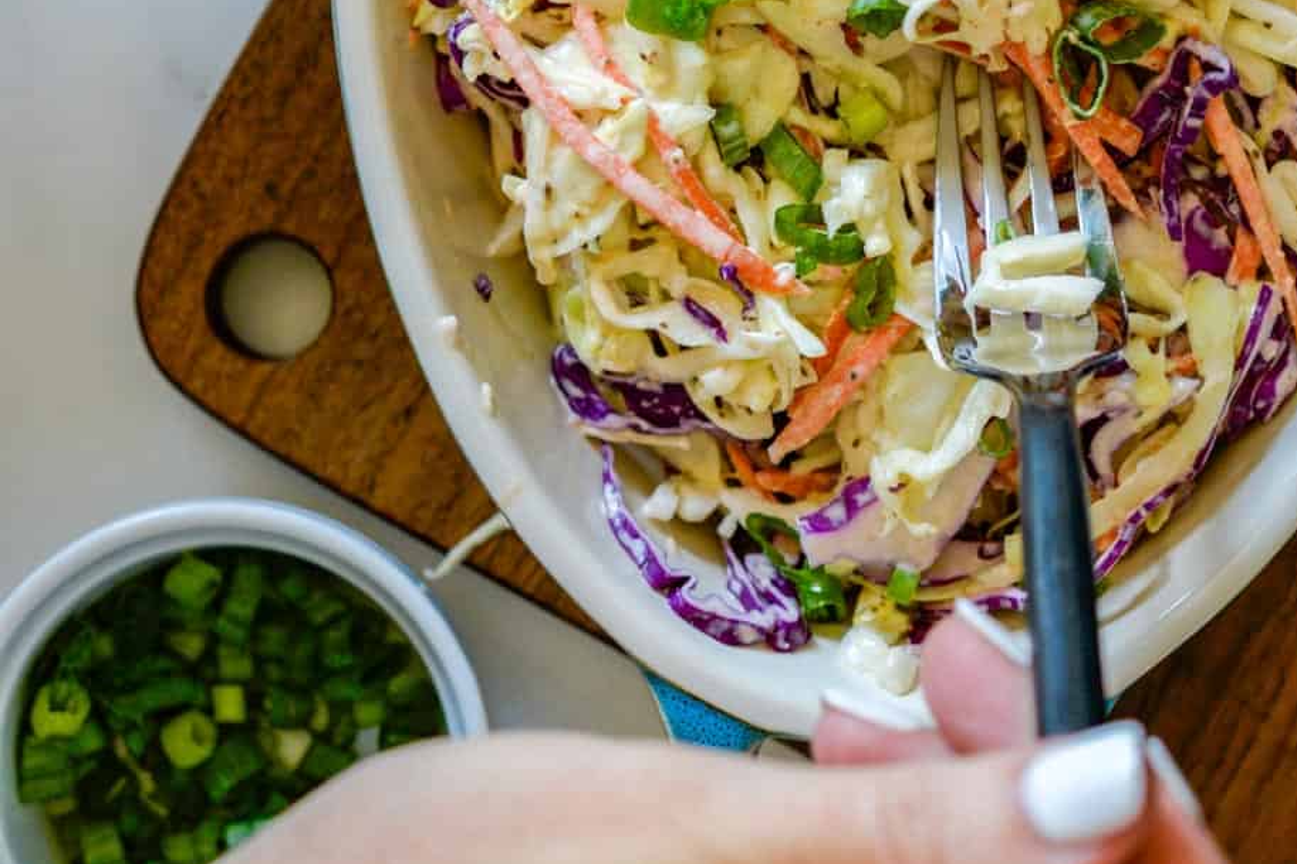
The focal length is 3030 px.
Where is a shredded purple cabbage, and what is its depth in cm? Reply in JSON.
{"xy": [715, 610], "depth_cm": 57.0}
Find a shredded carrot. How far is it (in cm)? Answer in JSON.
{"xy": [617, 161], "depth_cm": 54.1}
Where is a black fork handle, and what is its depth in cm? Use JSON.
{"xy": [1067, 715], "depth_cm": 41.6}
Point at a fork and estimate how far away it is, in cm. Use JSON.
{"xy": [1053, 559], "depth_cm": 43.7}
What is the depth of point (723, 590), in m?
0.58
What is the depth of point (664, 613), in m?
0.56
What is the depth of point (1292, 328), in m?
0.56
